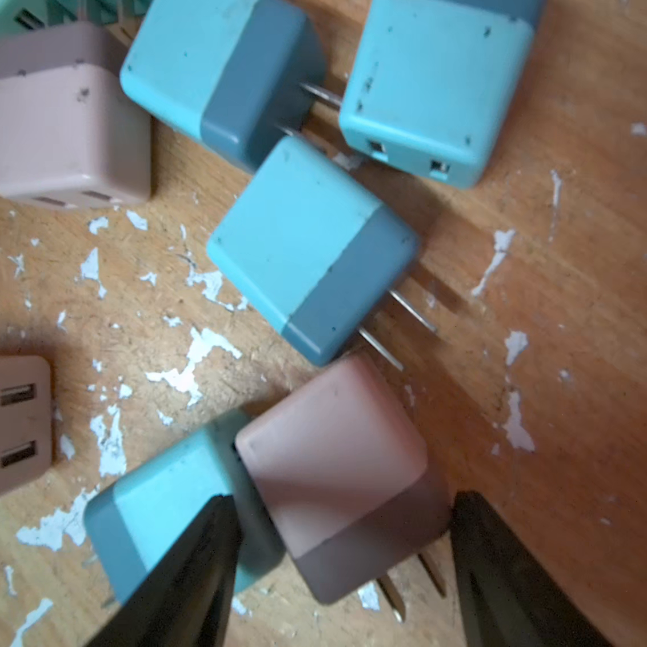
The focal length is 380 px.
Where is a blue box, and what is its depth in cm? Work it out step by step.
Position in the image: (308, 245)
Edges: (241, 196), (375, 305)
Size in the image = √((375 - 241)² + (305 - 196)²) = 173 px
Physical size ≈ 4.4 cm
Depth = focal length × physical size / size in the image = 380 × 4.4 / 173 = 9.7 cm
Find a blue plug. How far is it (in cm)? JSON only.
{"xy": [224, 57], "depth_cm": 10.2}
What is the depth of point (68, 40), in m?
0.112
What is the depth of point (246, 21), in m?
0.101
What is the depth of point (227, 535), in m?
0.082
